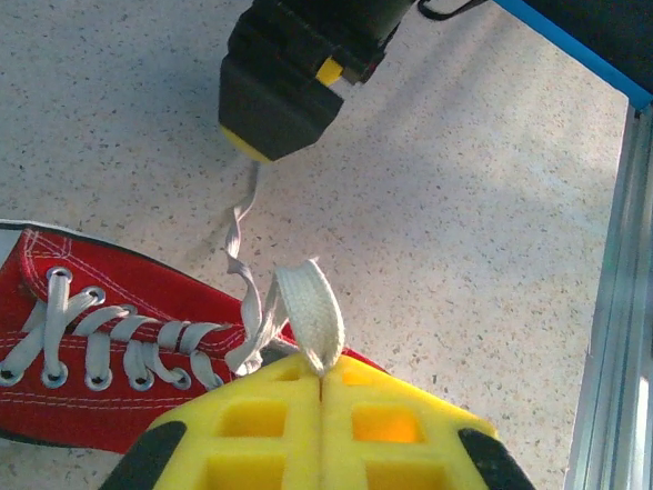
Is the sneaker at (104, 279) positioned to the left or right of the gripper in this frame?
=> I'd say left.
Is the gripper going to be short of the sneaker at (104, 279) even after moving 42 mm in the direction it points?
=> Yep
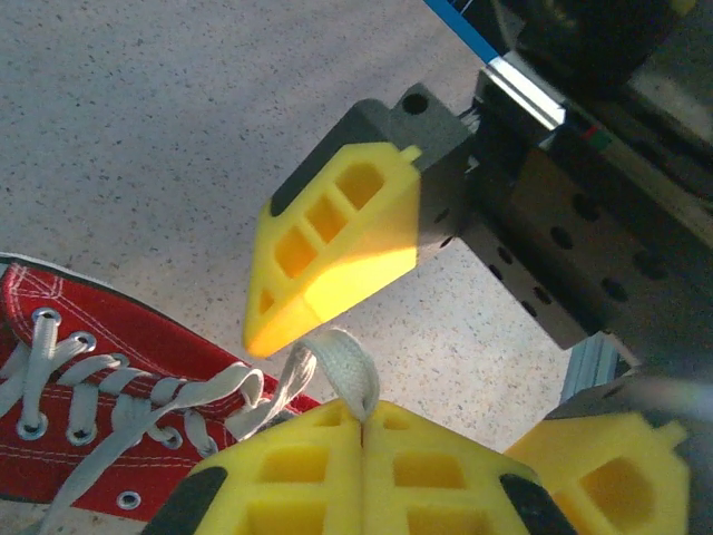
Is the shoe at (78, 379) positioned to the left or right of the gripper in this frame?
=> I'd say left.
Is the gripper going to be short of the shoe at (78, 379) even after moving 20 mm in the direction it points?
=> Yep
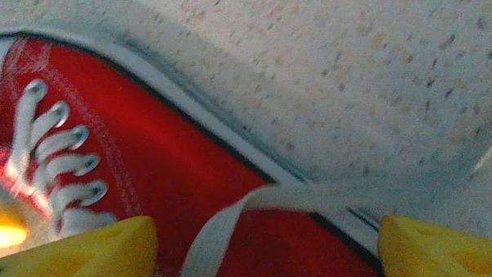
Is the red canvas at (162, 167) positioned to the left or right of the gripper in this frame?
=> I'd say left.
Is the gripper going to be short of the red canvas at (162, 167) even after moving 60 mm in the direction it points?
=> Nope
